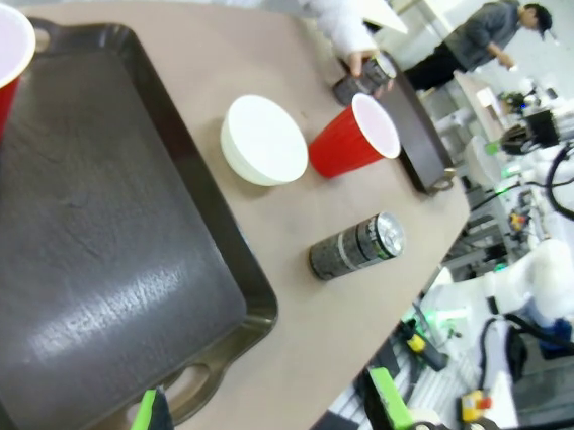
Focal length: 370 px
Q: Would the red cup @ (361, 137) go between two walls 0.2 meters apart?
A: Yes.
Q: quick check: the red cup @ (361, 137) or the can @ (373, 241) closer to cam?
A: The can.
Q: What does the can @ (373, 241) measure across?
A: Roughly 0.050 meters.
